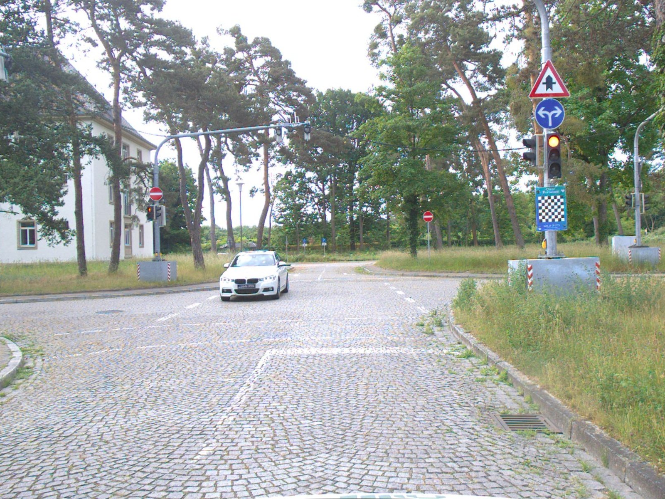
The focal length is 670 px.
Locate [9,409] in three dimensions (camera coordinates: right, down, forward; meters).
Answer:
(-3.57, 1.69, 7.58)

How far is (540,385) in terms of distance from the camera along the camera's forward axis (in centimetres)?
720

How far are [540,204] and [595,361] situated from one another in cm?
3154

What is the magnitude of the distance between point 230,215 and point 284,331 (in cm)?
5452

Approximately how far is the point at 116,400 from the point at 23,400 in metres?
1.51

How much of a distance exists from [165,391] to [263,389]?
1.12 meters

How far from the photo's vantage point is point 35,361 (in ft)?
37.6

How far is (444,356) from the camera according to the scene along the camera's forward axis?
31.8ft

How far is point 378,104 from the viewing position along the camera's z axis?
42.9 m

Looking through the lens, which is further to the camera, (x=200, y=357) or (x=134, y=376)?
(x=200, y=357)

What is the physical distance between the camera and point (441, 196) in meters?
42.9

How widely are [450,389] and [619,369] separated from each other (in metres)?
1.79

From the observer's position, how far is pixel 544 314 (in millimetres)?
9473

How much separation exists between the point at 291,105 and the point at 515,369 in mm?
52641

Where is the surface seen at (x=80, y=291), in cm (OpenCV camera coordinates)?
(-1005, 159, 2711)

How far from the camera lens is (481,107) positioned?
4231cm

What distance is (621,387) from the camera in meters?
5.88

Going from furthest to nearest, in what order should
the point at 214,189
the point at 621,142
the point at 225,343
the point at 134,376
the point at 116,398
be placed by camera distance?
the point at 214,189, the point at 621,142, the point at 225,343, the point at 134,376, the point at 116,398

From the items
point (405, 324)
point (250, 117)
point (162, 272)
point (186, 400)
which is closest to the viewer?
point (186, 400)

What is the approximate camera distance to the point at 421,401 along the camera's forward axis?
268 inches

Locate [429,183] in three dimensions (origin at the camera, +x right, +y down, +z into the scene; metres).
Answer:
(5.94, -3.85, 40.58)

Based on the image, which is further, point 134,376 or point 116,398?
point 134,376

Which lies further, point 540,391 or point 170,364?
point 170,364
